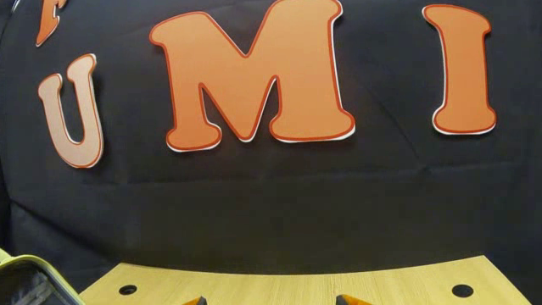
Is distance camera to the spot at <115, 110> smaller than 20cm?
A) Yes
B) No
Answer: B) No
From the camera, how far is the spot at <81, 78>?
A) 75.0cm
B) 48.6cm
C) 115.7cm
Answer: B) 48.6cm
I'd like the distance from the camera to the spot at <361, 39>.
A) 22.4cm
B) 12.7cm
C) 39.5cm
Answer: C) 39.5cm
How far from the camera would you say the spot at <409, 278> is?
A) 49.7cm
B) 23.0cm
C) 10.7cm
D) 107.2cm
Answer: A) 49.7cm
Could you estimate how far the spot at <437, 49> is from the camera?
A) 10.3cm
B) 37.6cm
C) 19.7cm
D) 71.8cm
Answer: B) 37.6cm
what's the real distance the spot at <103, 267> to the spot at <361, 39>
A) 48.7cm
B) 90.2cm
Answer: B) 90.2cm
